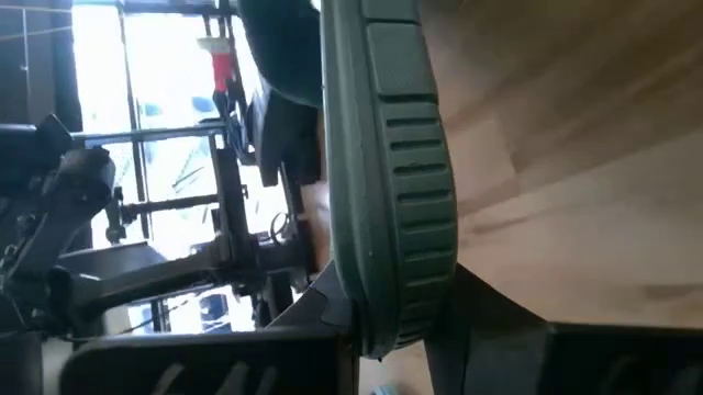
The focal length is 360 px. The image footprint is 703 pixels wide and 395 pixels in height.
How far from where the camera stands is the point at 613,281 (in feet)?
0.44

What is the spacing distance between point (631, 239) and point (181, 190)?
3970 millimetres

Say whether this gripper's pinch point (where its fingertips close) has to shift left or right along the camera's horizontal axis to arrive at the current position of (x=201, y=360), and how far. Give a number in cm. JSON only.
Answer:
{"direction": "left", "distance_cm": 2.6}

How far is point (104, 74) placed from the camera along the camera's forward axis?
11.420 ft

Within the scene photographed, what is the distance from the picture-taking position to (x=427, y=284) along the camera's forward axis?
0.07 m

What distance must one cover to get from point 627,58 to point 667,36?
1.2cm

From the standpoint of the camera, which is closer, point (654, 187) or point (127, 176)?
point (654, 187)

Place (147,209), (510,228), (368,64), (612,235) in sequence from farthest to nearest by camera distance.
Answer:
(147,209)
(510,228)
(612,235)
(368,64)

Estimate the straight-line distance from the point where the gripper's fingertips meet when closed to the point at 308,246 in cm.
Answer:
55.2

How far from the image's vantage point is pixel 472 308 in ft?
0.22

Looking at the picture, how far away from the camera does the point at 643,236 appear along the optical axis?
12.3cm

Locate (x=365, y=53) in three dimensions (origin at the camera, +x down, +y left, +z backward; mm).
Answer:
(-29, -1, -71)

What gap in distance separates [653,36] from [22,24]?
15.200 ft

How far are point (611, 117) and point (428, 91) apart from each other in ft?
0.31

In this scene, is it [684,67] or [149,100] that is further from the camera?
[149,100]

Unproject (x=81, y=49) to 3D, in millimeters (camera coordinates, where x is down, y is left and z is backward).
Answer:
(-1456, 2693, -3429)

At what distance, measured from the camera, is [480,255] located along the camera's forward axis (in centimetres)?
20.5

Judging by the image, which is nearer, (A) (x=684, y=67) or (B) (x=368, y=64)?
(B) (x=368, y=64)

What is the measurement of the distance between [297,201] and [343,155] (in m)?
0.61

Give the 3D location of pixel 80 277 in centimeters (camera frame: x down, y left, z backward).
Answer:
(12.2, 43.5, -55.2)

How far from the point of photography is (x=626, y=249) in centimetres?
12.8

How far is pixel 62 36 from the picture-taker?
329.2 cm

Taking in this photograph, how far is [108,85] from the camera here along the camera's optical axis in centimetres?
348.7

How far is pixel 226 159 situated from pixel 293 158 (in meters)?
0.15

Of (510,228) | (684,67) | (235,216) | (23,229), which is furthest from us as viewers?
(235,216)

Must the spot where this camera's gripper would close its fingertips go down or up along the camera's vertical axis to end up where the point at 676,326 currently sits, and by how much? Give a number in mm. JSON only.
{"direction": "down", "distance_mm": 24}

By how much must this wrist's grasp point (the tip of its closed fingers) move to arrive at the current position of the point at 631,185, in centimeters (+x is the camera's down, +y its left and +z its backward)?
(-2.3, -8.5, -1.4)
